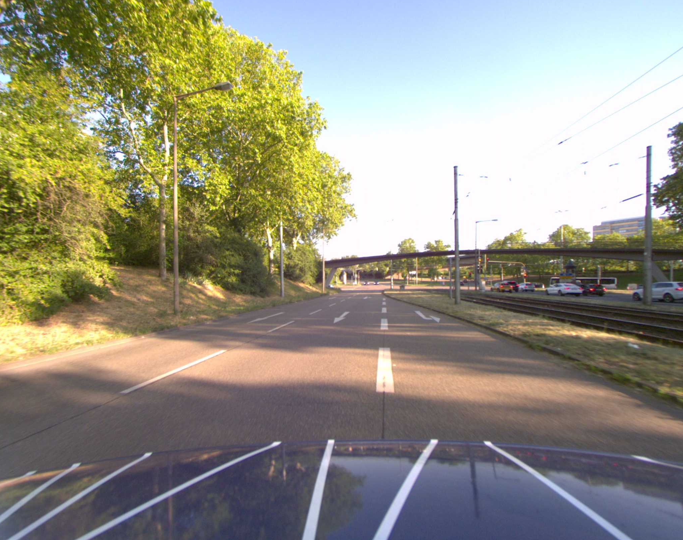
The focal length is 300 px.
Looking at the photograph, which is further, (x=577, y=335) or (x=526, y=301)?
(x=526, y=301)

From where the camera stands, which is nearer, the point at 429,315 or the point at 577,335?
the point at 577,335

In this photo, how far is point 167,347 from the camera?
8.51 metres

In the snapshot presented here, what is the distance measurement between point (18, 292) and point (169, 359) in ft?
18.5

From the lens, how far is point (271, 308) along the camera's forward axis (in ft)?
69.1

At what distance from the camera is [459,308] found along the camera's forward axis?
16745mm

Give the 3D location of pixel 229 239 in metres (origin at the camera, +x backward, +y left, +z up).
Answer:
(-26.85, 9.95, 2.63)

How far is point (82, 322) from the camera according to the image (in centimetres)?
1048

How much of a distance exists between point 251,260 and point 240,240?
2.93 meters

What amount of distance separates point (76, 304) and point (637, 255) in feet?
191

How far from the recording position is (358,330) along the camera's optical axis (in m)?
11.3

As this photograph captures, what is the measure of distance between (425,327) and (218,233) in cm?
1876

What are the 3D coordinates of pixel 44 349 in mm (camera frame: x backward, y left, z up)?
(-7687, 7864, -2097)

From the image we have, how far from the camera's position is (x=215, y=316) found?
49.5ft

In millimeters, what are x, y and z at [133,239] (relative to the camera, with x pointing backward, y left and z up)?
(-20185, 14066, 2014)

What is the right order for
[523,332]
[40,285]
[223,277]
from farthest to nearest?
1. [223,277]
2. [40,285]
3. [523,332]

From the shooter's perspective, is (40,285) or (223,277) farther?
(223,277)

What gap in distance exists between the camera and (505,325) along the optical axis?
1065cm

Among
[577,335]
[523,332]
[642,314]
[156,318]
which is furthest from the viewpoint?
[642,314]

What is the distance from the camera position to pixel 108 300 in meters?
13.2

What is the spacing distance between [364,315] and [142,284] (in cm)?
1265

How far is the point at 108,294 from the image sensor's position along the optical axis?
11674mm

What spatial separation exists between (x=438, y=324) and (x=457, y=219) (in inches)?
328
